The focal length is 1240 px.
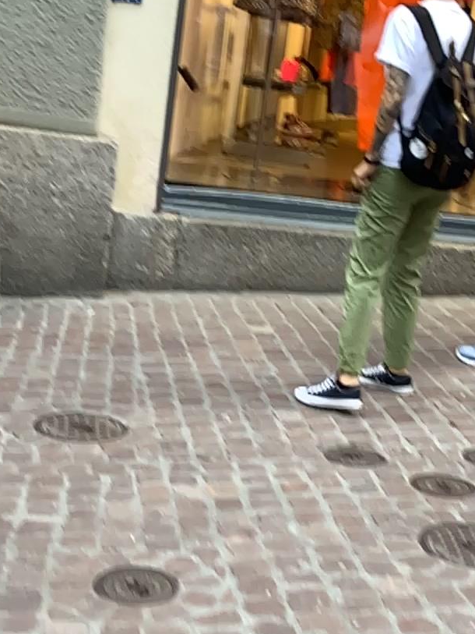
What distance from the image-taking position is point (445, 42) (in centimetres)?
414

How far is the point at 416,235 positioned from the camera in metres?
4.44

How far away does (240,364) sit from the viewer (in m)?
4.83

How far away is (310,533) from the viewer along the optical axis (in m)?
3.33

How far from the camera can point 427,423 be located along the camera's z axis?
170 inches

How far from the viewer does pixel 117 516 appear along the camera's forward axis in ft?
11.0
